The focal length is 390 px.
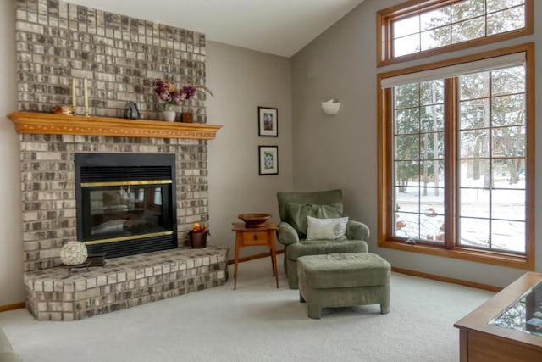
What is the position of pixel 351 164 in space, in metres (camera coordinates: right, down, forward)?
(1.02, -0.20, 4.91)

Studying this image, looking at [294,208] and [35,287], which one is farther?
[294,208]

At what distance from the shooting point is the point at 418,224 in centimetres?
443

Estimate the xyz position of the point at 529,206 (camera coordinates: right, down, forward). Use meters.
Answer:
(2.34, 0.23, 3.52)

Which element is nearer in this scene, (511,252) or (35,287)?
(35,287)

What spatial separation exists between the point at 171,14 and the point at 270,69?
5.53ft

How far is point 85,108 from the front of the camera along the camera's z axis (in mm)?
3656

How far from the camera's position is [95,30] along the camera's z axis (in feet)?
12.5

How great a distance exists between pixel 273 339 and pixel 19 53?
10.6ft

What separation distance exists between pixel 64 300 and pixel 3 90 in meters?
1.92

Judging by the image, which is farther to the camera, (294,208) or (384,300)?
(294,208)

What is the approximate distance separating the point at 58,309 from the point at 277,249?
2.99m

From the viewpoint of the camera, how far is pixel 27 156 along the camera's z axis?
3.46 m

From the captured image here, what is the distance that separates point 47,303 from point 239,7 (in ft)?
11.2

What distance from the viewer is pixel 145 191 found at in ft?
13.9

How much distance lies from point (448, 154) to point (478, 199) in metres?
0.54

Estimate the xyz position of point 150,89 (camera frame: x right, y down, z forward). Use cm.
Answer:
(-130, -99, 421)

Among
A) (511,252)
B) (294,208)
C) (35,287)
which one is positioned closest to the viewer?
(35,287)

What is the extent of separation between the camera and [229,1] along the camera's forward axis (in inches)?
162

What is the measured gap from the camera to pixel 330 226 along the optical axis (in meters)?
4.34

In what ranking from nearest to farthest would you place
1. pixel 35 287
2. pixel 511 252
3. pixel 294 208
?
pixel 35 287 → pixel 511 252 → pixel 294 208

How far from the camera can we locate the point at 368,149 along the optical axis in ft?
15.4

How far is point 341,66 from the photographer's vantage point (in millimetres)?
4961
